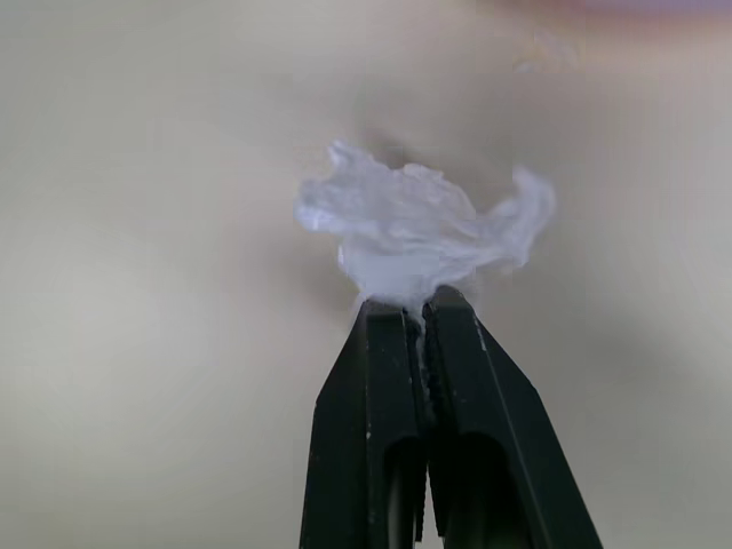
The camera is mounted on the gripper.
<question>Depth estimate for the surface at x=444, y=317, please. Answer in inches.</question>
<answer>3 inches.</answer>
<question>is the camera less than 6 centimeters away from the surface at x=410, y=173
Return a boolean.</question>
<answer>False</answer>
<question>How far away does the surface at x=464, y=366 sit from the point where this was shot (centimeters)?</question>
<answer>6 centimeters.</answer>
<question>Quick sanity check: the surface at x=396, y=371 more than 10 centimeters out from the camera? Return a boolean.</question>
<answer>False</answer>
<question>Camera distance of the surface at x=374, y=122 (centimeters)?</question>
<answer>14 centimeters.</answer>
